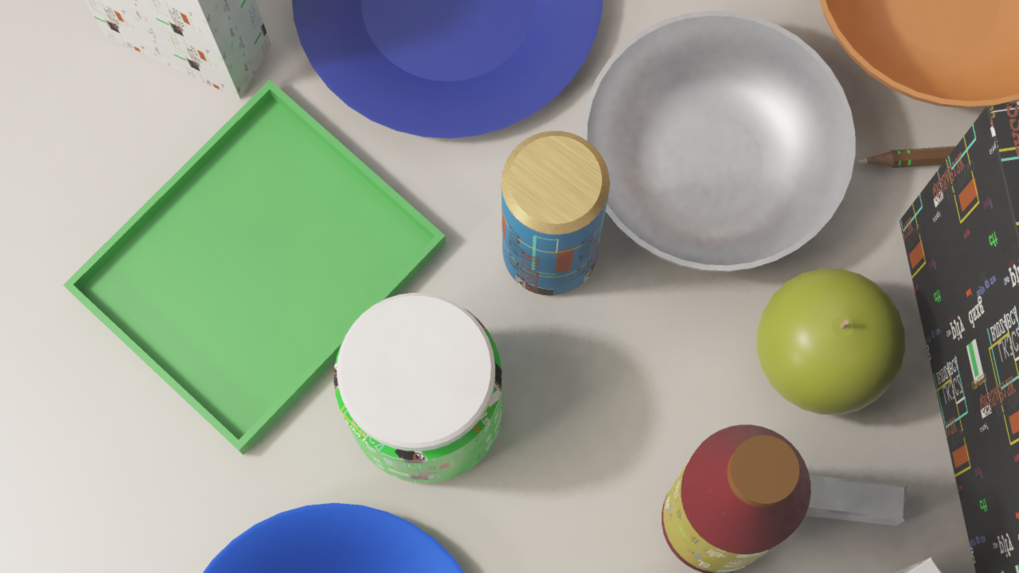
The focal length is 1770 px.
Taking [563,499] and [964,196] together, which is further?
[563,499]

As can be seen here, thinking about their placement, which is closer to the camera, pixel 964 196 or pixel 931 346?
pixel 964 196

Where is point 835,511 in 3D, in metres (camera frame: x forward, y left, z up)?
(0.932, -0.172, -0.118)

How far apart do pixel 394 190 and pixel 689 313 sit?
178mm

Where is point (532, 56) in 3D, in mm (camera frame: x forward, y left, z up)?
(1011, -13, 132)

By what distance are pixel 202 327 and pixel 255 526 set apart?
118 mm

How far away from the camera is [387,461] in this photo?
0.899m

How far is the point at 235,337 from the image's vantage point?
97.7 centimetres

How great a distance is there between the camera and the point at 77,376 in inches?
38.37

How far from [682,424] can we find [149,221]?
1.044 ft

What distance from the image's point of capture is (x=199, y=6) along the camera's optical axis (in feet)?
2.899

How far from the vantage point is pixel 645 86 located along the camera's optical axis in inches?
39.39

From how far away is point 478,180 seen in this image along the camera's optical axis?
1.002m

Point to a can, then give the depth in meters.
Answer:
(552, 212), 0.858 meters

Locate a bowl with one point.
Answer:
[720,140]

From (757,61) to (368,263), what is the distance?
247 mm

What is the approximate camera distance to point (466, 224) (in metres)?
0.996

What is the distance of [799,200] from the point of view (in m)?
0.985
